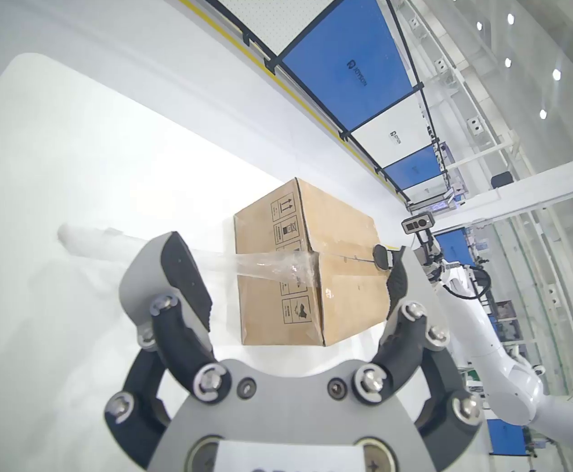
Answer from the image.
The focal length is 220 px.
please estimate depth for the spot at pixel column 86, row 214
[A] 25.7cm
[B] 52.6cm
A
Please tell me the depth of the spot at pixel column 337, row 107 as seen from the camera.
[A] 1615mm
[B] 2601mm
B
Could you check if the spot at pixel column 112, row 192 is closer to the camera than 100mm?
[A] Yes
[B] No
B
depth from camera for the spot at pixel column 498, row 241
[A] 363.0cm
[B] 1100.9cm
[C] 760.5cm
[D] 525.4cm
D
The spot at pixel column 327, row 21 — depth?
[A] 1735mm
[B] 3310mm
A
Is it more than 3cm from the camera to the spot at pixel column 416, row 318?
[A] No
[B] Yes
B
